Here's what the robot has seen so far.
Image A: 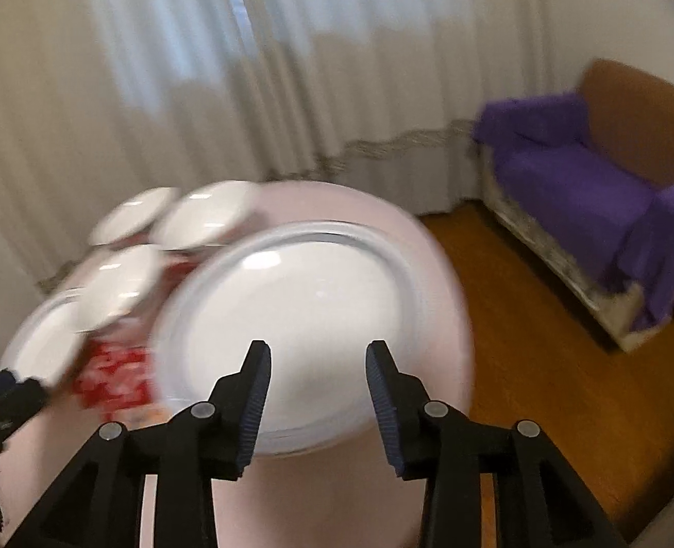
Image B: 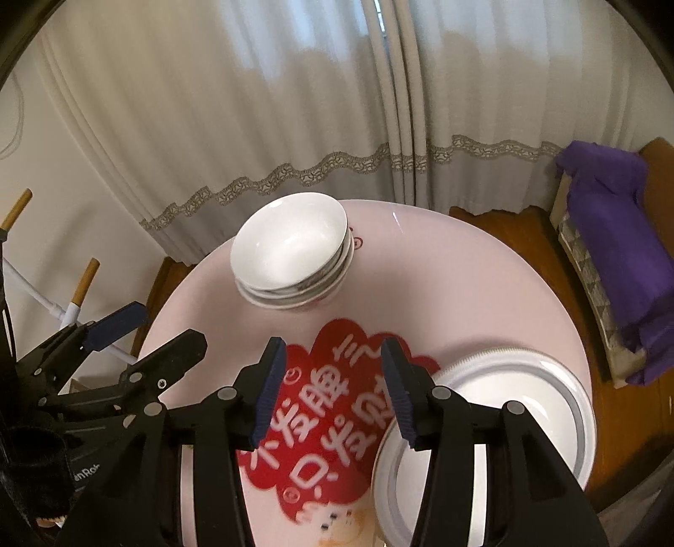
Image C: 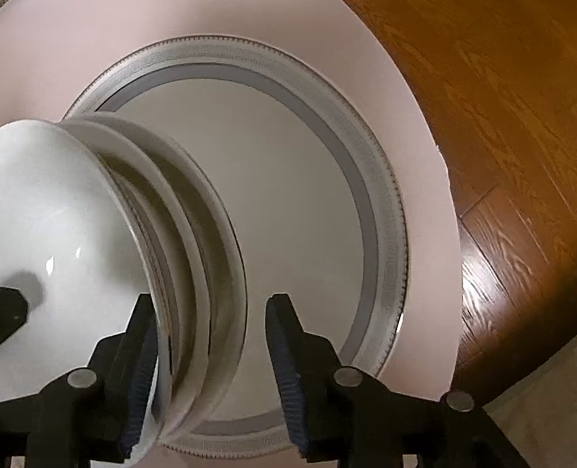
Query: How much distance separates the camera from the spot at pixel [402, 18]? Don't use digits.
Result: seven hundred twenty-six millimetres
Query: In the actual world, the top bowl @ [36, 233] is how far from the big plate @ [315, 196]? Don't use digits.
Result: one hundred fourteen millimetres
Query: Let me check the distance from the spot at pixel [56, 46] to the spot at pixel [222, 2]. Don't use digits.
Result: one hundred thirty-eight millimetres
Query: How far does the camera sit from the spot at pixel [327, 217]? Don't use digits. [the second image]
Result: two hundred sixty-seven millimetres
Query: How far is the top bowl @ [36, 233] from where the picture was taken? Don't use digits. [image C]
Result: one hundred thirty millimetres
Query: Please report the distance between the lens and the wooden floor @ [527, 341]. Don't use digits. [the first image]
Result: eight hundred thirty millimetres
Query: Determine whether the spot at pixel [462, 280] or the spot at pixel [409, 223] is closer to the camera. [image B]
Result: the spot at pixel [462, 280]
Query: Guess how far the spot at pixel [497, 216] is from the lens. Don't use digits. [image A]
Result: one thousand one hundred fourteen millimetres
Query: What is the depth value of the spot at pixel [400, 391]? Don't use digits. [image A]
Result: eighty-nine millimetres
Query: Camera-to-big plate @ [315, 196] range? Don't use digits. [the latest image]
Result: one hundred fifty millimetres
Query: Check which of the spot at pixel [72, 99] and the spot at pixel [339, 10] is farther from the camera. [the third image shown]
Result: the spot at pixel [72, 99]
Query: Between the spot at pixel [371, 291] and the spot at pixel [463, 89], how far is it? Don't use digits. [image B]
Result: eight hundred fifty-two millimetres
